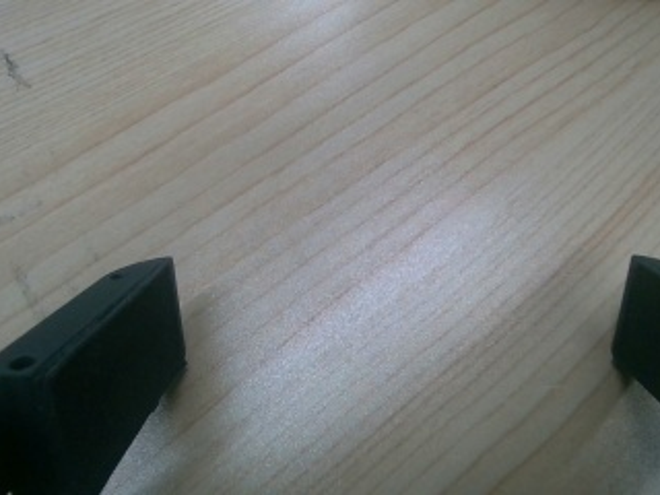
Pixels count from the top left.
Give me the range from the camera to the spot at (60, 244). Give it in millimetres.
It's 115 mm away.

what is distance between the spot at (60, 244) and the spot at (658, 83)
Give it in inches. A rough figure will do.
roughly 7 in

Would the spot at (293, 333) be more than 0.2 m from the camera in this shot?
no

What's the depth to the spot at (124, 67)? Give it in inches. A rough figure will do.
The camera is 5 in from the spot at (124, 67).

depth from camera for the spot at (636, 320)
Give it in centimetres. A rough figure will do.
The depth is 8 cm.

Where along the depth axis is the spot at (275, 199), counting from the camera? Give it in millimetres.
Depth: 118 mm.

